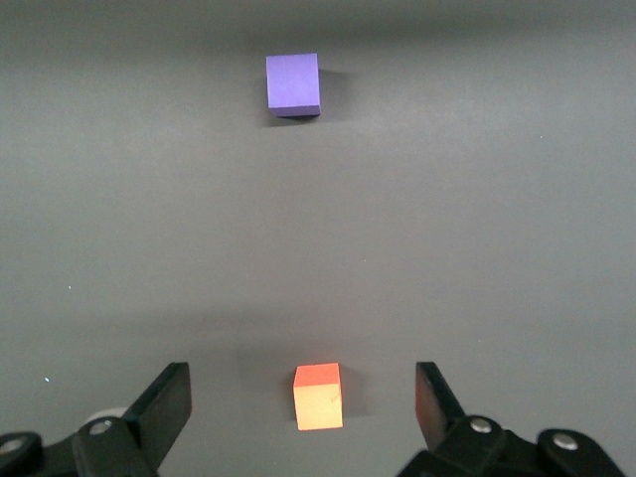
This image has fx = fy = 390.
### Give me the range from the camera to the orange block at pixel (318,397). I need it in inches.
About 20.0 in.

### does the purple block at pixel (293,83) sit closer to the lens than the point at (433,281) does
Yes.

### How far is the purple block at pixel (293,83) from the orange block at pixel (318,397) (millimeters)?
About 401 mm.

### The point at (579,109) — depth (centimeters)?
About 50.9 cm.

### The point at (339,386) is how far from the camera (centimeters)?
About 51.8 cm.

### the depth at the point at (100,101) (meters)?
About 0.524 m.

